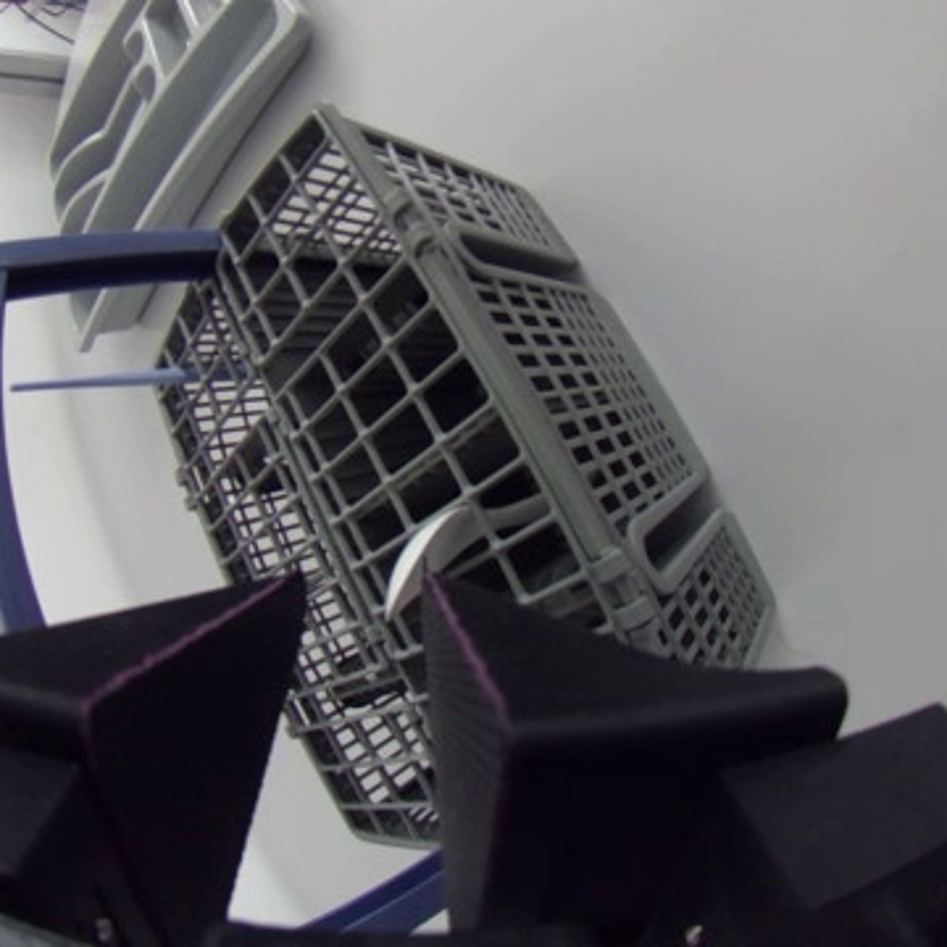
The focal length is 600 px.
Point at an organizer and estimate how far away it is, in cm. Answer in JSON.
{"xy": [427, 377], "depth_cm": 14.4}
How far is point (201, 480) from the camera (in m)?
0.23
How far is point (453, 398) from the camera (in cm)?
15.1
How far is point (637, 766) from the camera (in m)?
0.04
